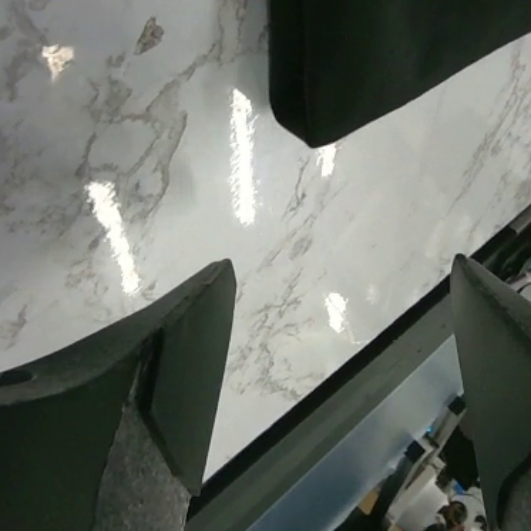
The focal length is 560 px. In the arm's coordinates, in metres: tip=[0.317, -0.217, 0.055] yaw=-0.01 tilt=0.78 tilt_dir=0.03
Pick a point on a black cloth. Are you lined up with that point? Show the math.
Black cloth: pixel (376, 0)
Where the gripper would land, going straight down: (230, 176)
Error right in the image ~ 0.034 m
Error up in the image ~ 0.055 m
Image right, in the arm's axes = (cos(yaw), sin(yaw)) = (cos(-0.01), sin(-0.01)) = (1.000, -0.010)
Image up, in the arm's axes = (-sin(yaw), cos(yaw)) = (0.010, 1.000)
Move = error right * image right + error up * image up = 0.034 * (1.000, -0.010) + 0.055 * (0.010, 1.000) = (0.035, 0.055) m
Goal = tip + move = (0.317, -0.217) + (0.035, 0.055) = (0.352, -0.162) m
Length of the move = sqrt(0.035**2 + 0.055**2) = 0.065 m
Lined up (within 0.02 m)? 0.065 >= 0.02, so no
